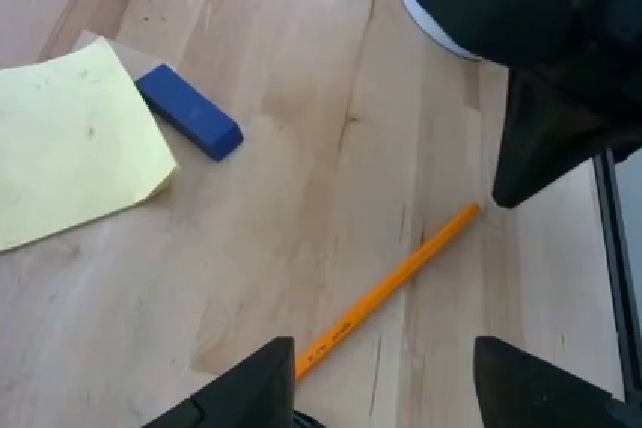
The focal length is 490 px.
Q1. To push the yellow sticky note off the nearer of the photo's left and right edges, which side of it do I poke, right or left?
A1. right

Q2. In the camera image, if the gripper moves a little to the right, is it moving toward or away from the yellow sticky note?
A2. away from

